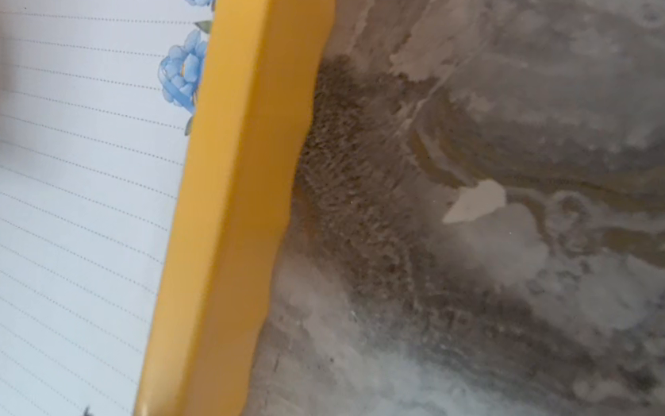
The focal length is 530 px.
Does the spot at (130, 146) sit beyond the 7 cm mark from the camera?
yes
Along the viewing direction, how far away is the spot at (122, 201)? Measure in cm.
15.3 cm
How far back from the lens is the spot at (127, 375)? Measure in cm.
15.7 cm
